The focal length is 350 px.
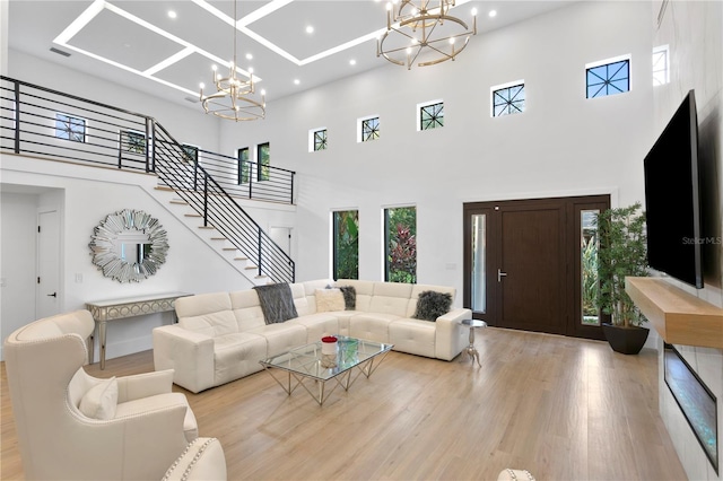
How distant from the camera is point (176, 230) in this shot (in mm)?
5523

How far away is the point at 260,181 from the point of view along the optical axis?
31.2 ft

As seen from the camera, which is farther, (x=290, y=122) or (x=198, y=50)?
(x=290, y=122)

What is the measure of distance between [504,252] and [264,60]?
6.24 m

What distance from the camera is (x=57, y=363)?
1622 mm

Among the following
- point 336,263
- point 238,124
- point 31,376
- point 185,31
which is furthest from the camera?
point 238,124

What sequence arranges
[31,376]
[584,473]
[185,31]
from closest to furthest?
[31,376] → [584,473] → [185,31]

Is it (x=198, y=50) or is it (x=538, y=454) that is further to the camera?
(x=198, y=50)

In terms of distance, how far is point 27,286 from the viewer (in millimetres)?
4977

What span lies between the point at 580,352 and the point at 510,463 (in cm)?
306

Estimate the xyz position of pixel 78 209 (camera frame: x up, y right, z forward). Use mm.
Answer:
(403, -3670, 4496)

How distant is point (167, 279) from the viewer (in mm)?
5387

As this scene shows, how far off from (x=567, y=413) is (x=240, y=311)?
12.4 ft

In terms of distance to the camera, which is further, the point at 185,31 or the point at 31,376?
the point at 185,31

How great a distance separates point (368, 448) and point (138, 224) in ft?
14.8

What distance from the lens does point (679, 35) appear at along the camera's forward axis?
7.47 feet

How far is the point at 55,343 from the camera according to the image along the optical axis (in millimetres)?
1604

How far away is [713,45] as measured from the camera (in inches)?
65.3

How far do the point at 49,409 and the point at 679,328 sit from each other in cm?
288

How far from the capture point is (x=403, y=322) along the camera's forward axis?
4879 mm

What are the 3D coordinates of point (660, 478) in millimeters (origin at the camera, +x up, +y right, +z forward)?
(-1551, 1950, 2262)

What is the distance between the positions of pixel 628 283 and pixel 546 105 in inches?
164

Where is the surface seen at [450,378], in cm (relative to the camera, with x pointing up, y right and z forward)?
(-156, 100, 390)
